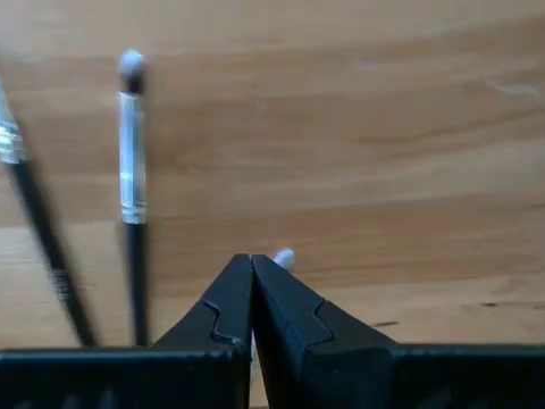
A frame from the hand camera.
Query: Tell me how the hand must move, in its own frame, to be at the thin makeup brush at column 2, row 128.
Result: left: 0.078 m, up: 0.038 m, forward: 0.020 m
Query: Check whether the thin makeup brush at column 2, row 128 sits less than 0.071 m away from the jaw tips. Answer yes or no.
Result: no
